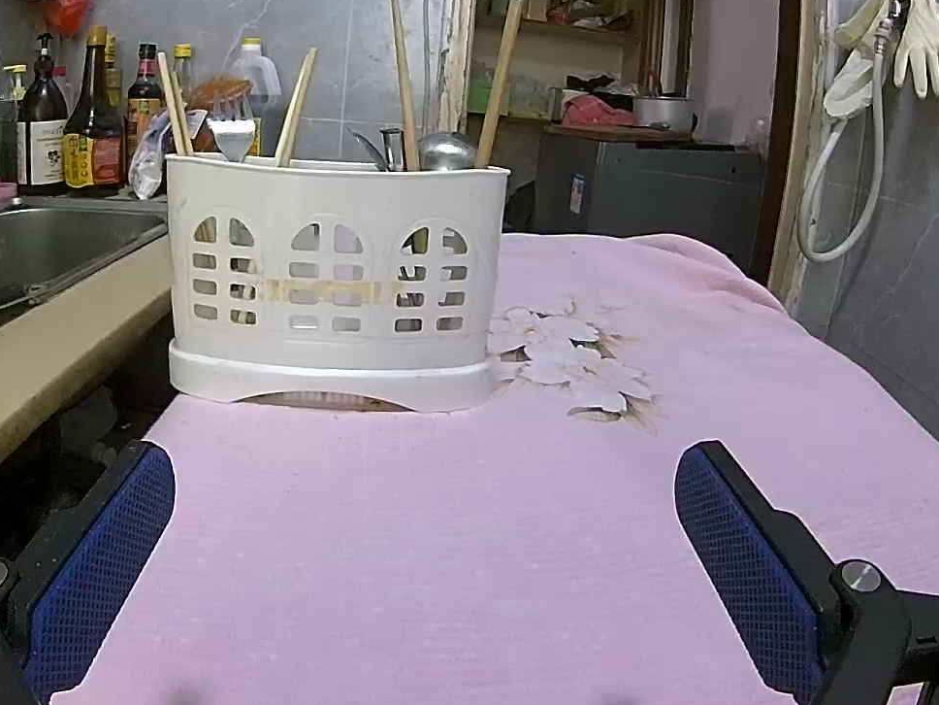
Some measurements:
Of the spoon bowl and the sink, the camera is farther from the sink.
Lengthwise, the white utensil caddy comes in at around seventeen centimetres.
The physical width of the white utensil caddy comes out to twelve centimetres.
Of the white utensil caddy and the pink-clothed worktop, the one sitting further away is the white utensil caddy.
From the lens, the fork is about thirty-three centimetres away.
